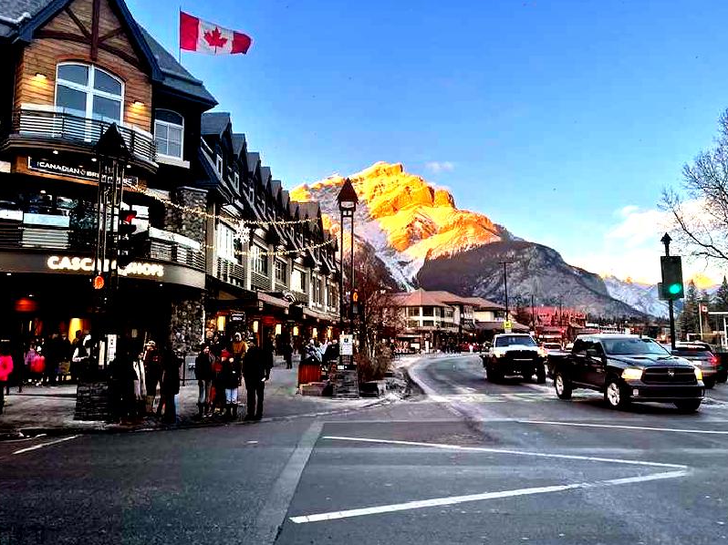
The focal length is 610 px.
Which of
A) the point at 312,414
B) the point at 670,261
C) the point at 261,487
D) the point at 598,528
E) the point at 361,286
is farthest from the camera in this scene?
the point at 361,286

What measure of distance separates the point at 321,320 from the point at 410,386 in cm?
3390

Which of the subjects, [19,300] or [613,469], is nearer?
[613,469]

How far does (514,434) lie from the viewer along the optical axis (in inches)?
448

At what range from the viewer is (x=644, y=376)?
14873 millimetres

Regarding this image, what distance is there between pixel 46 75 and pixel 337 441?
21.0m

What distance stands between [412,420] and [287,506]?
7.84 m

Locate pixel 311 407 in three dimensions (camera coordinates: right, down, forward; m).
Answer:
(-1.42, 3.66, 16.43)

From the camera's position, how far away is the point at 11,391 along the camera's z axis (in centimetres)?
2015

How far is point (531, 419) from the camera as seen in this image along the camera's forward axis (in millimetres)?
13648

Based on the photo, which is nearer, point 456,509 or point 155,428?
point 456,509

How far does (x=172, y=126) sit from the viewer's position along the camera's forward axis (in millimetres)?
28708

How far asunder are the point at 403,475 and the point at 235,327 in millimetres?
27420

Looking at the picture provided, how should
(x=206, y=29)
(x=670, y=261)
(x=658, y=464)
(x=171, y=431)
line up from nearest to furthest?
(x=658, y=464), (x=171, y=431), (x=670, y=261), (x=206, y=29)

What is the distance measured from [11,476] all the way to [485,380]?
2216 centimetres

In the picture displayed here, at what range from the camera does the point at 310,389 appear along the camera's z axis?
20.0m

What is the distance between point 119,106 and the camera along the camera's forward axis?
85.1 feet

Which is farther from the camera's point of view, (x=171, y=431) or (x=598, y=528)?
(x=171, y=431)

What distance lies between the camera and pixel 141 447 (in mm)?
10130

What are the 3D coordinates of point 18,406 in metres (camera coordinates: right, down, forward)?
(-9.23, 3.57, 16.07)

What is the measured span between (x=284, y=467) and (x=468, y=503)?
2.91 metres

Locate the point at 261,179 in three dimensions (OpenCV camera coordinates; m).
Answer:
(-7.40, -6.73, 43.48)

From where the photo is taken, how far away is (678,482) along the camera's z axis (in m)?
7.27
